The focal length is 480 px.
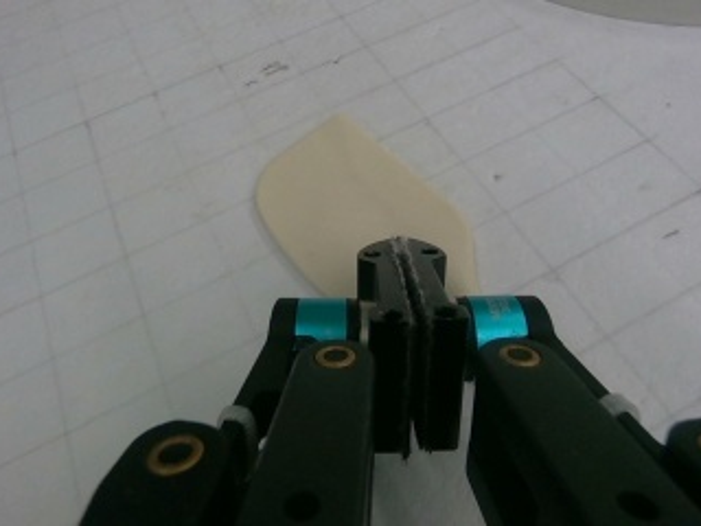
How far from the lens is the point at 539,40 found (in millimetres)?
155

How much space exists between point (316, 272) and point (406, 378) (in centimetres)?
5.4

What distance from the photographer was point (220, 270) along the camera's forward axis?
0.125m

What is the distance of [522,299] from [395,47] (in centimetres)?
11.4

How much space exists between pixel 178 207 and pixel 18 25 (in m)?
0.125

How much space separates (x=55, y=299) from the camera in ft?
0.412

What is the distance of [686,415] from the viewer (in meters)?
0.098

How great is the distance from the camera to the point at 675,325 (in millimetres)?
107

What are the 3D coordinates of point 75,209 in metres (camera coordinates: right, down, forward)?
(-0.081, -0.016, 0.140)

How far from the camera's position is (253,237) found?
129 millimetres

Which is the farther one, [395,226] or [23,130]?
[23,130]

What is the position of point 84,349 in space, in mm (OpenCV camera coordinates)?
(-66, 22, 118)

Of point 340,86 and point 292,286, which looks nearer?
point 292,286

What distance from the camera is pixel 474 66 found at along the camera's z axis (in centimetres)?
15.2

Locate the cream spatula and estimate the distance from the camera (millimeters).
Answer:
(351, 204), 131 millimeters

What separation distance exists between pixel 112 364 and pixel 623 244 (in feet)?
0.423

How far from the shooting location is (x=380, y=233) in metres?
0.126

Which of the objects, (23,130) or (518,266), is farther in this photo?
(23,130)
